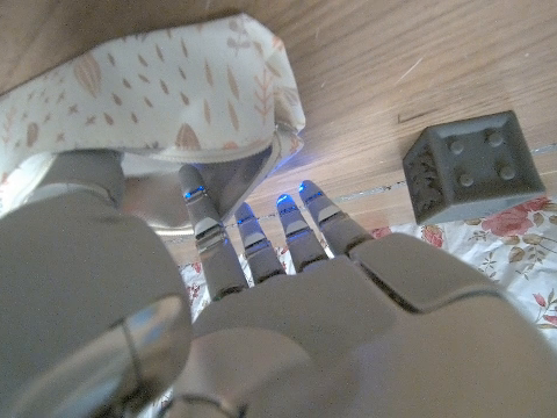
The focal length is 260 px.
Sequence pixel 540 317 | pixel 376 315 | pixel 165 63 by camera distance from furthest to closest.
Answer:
1. pixel 540 317
2. pixel 165 63
3. pixel 376 315

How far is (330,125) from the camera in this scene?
0.544 feet

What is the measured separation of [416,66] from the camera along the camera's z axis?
0.420ft

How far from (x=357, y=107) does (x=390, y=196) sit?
202mm

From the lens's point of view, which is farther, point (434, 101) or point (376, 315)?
point (434, 101)

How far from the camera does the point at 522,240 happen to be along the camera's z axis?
43.1 centimetres

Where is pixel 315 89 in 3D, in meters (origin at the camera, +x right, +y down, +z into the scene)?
(0.018, -0.055, 0.133)

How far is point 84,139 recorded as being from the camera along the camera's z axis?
3.34 inches

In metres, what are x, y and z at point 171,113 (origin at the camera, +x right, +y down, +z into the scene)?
(-0.037, -0.030, 0.088)

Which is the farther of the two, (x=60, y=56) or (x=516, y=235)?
(x=516, y=235)

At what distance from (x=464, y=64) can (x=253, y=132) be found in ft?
0.370

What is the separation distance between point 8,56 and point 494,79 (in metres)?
0.222

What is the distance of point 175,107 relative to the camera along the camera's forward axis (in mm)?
88

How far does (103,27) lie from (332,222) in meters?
0.110

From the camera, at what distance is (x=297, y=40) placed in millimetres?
104

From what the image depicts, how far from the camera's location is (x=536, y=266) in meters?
0.413

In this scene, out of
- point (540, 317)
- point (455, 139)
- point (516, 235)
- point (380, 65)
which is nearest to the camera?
point (380, 65)

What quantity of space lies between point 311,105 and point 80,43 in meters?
0.102

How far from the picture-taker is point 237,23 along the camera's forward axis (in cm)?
8.4

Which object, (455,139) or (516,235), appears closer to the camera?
(455,139)

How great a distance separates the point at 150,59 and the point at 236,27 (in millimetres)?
30

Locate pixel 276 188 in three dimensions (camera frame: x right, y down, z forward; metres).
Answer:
(-0.002, -0.018, 0.254)

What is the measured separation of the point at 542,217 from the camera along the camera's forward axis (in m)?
0.432
